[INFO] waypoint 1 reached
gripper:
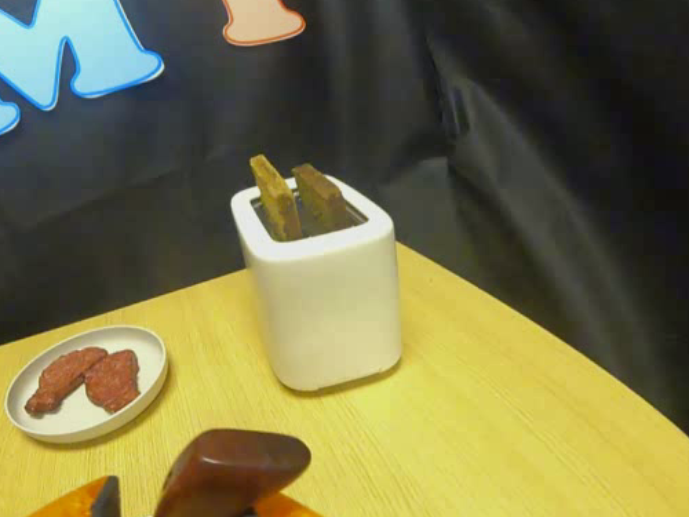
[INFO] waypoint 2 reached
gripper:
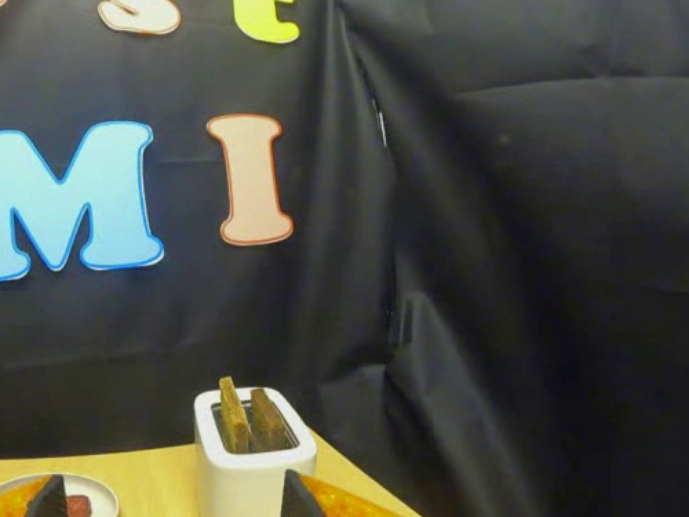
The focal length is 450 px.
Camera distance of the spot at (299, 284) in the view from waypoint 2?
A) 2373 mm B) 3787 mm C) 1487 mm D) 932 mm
D)
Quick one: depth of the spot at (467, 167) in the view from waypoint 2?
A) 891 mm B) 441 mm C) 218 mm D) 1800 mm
A)
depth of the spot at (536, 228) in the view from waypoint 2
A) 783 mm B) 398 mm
A)
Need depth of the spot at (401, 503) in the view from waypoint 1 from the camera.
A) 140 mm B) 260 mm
B)
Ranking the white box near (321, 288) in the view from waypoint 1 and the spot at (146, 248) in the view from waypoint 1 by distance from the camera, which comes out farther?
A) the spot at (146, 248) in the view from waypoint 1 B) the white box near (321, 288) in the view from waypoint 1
A)
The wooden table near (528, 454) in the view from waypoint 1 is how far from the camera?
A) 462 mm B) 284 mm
B)
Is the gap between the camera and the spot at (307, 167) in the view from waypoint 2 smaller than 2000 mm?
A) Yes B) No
A)
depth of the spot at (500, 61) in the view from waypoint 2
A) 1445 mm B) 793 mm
B)
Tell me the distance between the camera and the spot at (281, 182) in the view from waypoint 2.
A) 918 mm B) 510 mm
A)
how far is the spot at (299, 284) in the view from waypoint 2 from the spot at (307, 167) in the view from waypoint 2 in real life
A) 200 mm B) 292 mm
B)
